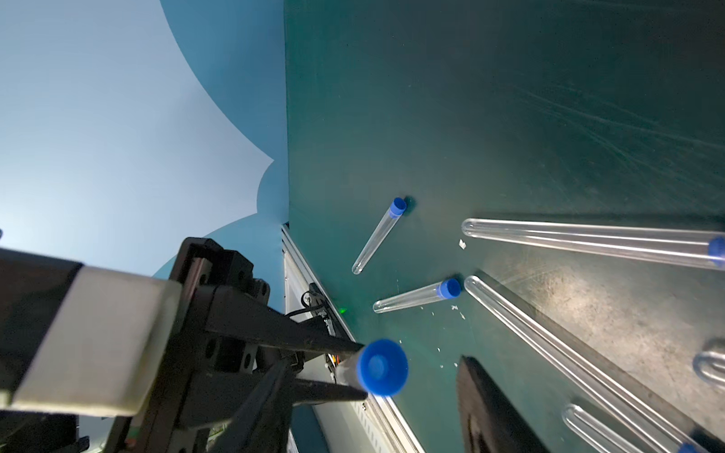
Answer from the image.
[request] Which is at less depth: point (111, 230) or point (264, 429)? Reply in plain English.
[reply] Point (264, 429) is closest.
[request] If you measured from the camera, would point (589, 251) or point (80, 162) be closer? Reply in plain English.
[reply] Should be point (589, 251).
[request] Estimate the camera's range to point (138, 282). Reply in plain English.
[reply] It's roughly 9.0 centimeters from the lens.
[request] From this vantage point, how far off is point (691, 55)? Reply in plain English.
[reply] Around 12.7 centimeters.
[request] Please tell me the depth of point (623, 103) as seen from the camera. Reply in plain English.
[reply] Close to 15.0 centimeters.
